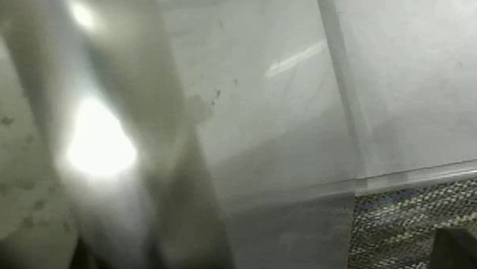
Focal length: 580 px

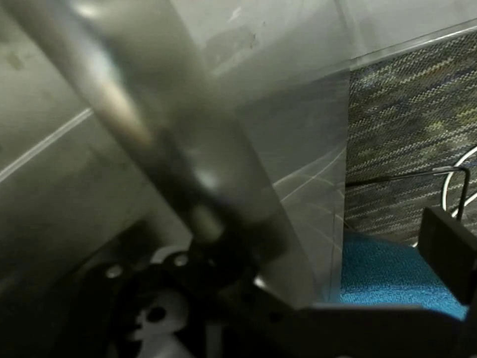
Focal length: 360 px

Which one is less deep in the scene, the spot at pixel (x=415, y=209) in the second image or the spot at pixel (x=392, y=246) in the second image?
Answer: Comparing the spot at pixel (x=415, y=209) in the second image and the spot at pixel (x=392, y=246) in the second image, the smaller distance from the camera belongs to the spot at pixel (x=392, y=246) in the second image.
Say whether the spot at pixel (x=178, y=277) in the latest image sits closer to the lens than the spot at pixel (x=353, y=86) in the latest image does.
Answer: Yes
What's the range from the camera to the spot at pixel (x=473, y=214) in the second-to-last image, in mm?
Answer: The spot at pixel (x=473, y=214) in the second-to-last image sits 895mm from the camera.
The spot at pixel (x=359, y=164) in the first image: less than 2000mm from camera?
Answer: Yes
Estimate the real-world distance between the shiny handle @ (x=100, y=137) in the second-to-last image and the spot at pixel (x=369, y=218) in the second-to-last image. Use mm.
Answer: A string stretched from the shiny handle @ (x=100, y=137) in the second-to-last image to the spot at pixel (x=369, y=218) in the second-to-last image would measure 857mm.
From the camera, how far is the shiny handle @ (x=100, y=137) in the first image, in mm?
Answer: The z-distance from the camera to the shiny handle @ (x=100, y=137) in the first image is 108mm.
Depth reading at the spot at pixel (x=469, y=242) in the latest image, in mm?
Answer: The photo places the spot at pixel (x=469, y=242) in the latest image at a depth of 123mm.
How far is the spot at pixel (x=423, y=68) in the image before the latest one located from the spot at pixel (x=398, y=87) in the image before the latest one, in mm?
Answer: Going straight from the spot at pixel (x=423, y=68) in the image before the latest one to the spot at pixel (x=398, y=87) in the image before the latest one covers 40mm.
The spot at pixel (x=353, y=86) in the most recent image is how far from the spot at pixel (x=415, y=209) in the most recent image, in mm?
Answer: A straight line from the spot at pixel (x=415, y=209) in the most recent image to the spot at pixel (x=353, y=86) in the most recent image would be 480mm long.
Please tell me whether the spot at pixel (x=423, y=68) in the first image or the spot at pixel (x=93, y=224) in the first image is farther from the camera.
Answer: Of the spot at pixel (x=423, y=68) in the first image and the spot at pixel (x=93, y=224) in the first image, the one with the larger depth is the spot at pixel (x=423, y=68) in the first image.
